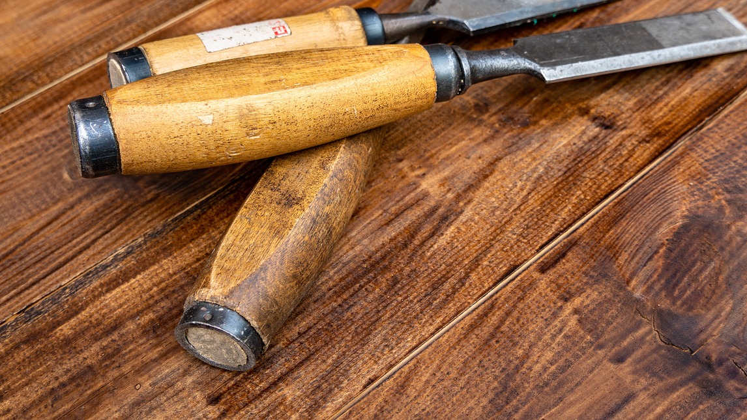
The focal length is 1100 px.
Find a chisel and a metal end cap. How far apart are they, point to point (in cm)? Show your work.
Chisel: at (349, 89), depth ≈ 38.4 cm
Metal end cap: at (218, 336), depth ≈ 35.4 cm
Offset in the image plane ≈ 9.1 cm
Depth offset = 38.4 - 35.4 = 3.0 cm
Total distance = sqrt(offset in the image plane^2 + depth offset^2) = sqrt(9.1^2 + 3.0^2) = 9.6 cm
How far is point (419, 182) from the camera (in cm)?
42.5
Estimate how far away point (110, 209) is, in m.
0.42
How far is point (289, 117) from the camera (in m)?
0.38
